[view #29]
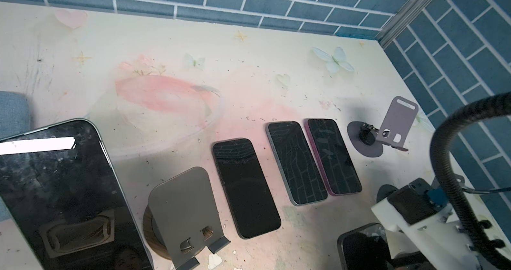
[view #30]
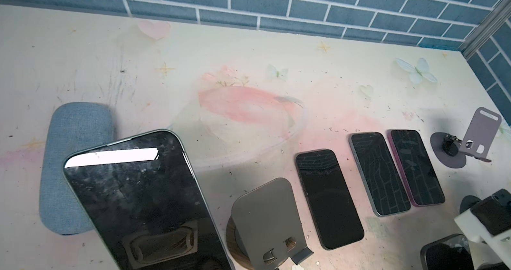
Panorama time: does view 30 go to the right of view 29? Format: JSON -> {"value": "no"}
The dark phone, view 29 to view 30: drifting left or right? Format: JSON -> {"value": "right"}
